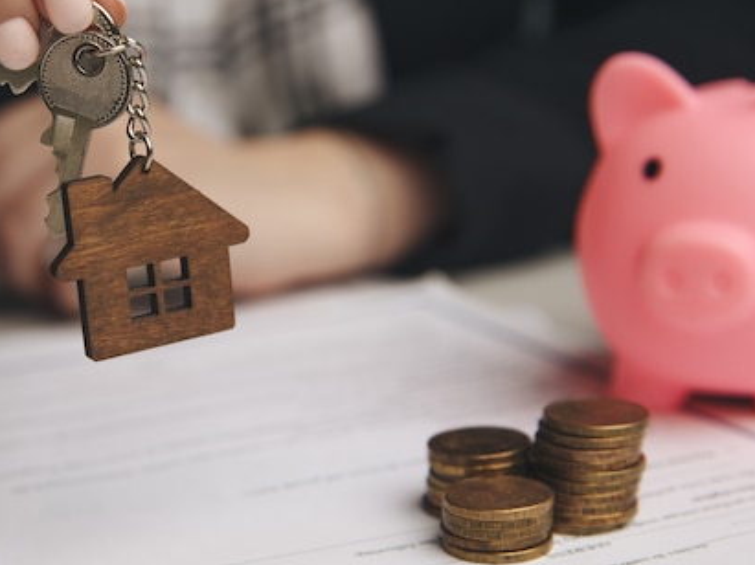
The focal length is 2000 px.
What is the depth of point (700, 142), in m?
0.520
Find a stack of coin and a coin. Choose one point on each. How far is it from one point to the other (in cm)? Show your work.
Stack of coin: pixel (592, 461), depth ≈ 47.1 cm
Coin: pixel (498, 498), depth ≈ 46.1 cm
Offset in the image plane ≈ 2.5 cm
Depth offset = 47.1 − 46.1 = 1.0 cm
Distance = √(offset in the image plane² + depth offset²) = √(2.5² + 1.0²) = 2.7 cm
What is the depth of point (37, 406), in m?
0.599
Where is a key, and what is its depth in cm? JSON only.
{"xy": [79, 103], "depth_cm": 46.1}
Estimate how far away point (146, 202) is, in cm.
46.2
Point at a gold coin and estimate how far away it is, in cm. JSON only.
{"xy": [498, 553], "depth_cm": 45.3}
